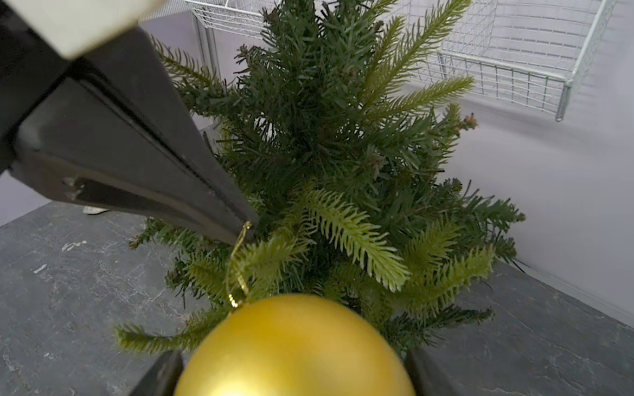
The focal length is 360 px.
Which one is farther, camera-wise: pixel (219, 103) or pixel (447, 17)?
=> Pixel (447, 17).
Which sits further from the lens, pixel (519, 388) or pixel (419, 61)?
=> Pixel (519, 388).
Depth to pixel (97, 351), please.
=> Around 453 mm.
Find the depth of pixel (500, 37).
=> Around 449 mm.
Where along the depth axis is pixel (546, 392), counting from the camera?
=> Around 424 mm.
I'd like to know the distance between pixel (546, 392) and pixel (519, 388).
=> Around 26 mm.
